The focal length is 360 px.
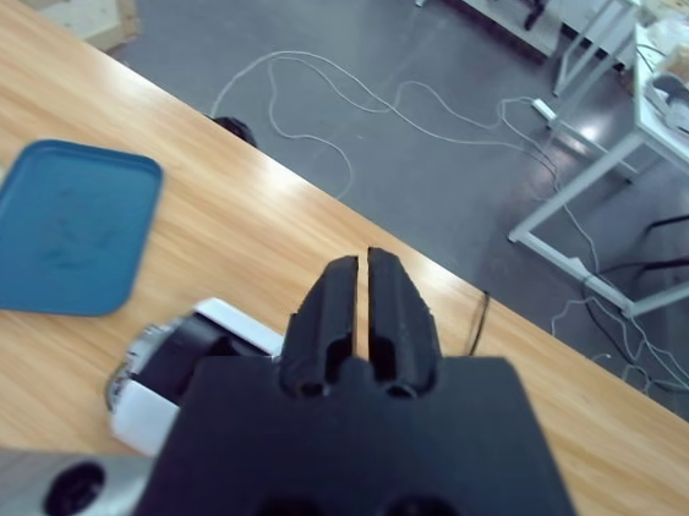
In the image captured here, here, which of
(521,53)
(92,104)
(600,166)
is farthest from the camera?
(521,53)

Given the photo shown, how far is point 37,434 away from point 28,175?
31.6cm

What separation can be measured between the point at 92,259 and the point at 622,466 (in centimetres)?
76.9

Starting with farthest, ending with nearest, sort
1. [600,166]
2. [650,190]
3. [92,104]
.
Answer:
[650,190] → [600,166] → [92,104]

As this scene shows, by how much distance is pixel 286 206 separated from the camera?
56.2cm

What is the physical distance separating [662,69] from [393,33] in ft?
5.348

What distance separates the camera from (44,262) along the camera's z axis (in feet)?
1.377

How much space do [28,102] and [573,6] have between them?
13.972ft

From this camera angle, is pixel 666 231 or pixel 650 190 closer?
pixel 666 231

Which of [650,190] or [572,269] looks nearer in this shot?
[572,269]

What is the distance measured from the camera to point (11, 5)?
60.4 cm

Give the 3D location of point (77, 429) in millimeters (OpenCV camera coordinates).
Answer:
(-258, 166, 350)

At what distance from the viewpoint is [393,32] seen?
2.511 m

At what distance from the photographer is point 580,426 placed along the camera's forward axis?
51.3 cm

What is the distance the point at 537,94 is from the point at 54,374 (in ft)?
10.583

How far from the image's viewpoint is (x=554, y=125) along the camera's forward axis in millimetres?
2523

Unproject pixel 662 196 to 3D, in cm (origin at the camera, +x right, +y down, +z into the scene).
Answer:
(234.4, -45.8, 257.8)

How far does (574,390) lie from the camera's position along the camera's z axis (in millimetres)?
542

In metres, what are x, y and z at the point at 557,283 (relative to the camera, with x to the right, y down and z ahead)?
(1.054, 0.124, 1.753)

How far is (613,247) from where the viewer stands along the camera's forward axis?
81.64 inches

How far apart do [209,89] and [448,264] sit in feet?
4.375

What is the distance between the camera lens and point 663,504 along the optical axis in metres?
0.484

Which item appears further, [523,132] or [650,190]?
[650,190]
